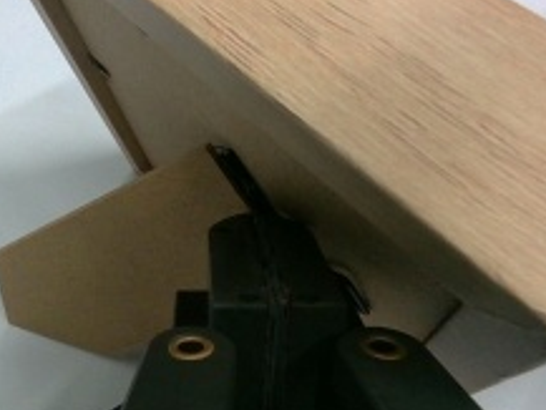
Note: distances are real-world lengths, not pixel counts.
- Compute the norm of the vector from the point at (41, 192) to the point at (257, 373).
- ~130 millimetres
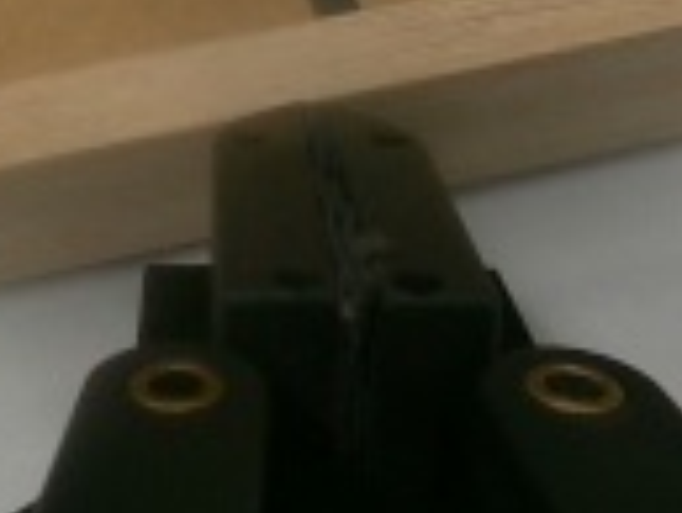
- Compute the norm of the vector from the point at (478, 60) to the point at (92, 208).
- ~38 millimetres
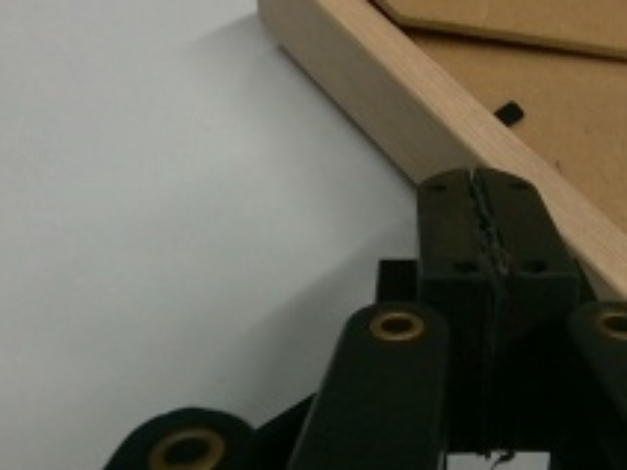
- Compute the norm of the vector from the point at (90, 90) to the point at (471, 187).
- ~105 millimetres
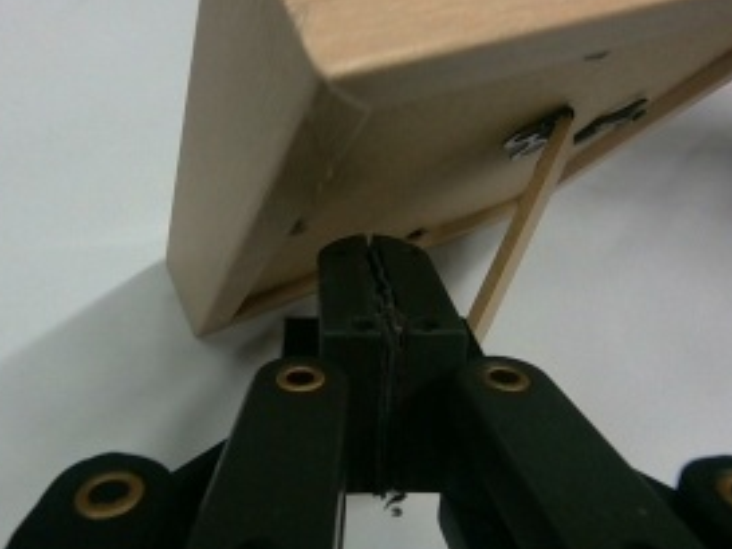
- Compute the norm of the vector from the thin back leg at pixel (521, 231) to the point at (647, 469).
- ~70 millimetres
